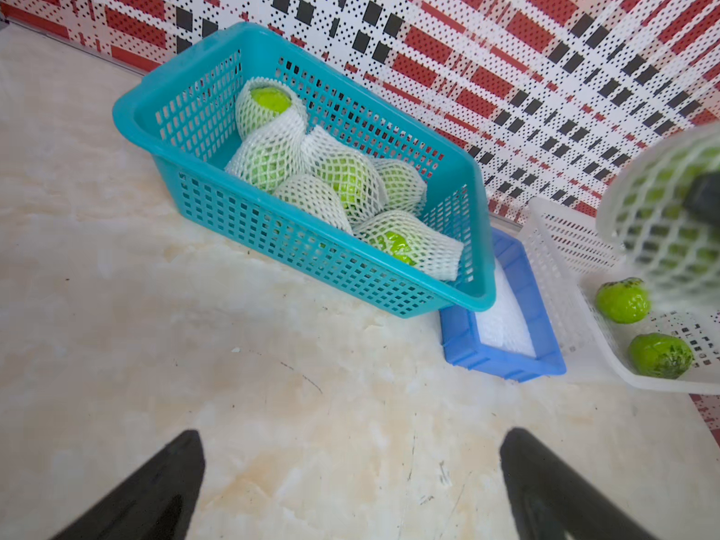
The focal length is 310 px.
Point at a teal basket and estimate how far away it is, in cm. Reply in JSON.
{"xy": [174, 115], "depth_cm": 28.0}
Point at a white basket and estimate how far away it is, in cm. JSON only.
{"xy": [590, 342], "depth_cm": 34.4}
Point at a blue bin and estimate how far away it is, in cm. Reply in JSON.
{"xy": [510, 365], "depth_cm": 33.3}
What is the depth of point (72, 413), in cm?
21.0
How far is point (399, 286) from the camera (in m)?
0.304
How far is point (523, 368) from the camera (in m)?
0.333
